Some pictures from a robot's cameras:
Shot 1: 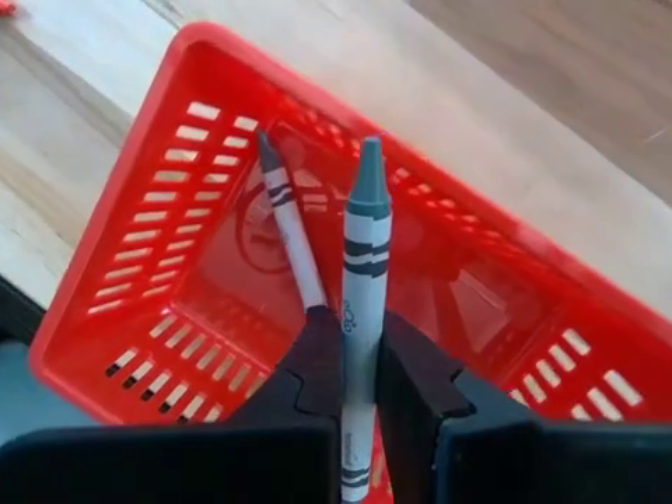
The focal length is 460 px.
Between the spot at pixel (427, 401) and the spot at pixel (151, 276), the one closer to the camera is the spot at pixel (427, 401).
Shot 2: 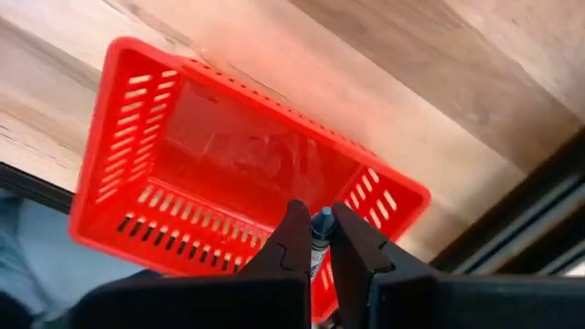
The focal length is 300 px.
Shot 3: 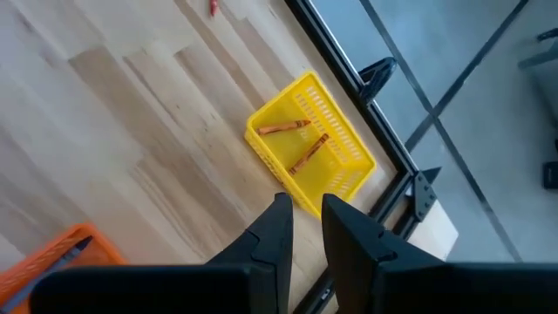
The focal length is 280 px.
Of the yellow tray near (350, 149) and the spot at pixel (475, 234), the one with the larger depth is the spot at pixel (475, 234).
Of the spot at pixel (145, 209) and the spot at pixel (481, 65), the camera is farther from the spot at pixel (481, 65).
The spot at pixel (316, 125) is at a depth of 38.6 cm.
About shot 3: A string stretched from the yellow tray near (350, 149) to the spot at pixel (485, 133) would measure 238.0 cm.
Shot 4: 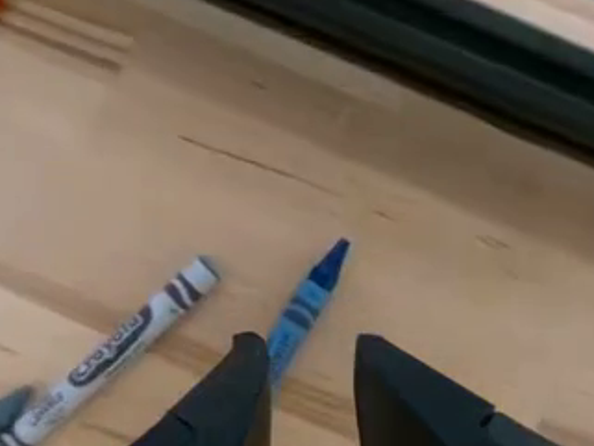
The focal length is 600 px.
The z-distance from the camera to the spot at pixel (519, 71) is 15.7 cm.
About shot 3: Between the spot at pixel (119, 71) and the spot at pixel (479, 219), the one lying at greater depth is the spot at pixel (479, 219).
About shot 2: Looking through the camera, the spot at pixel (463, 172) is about 19.9 cm away.
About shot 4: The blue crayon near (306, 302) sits 15.9 cm from the camera.
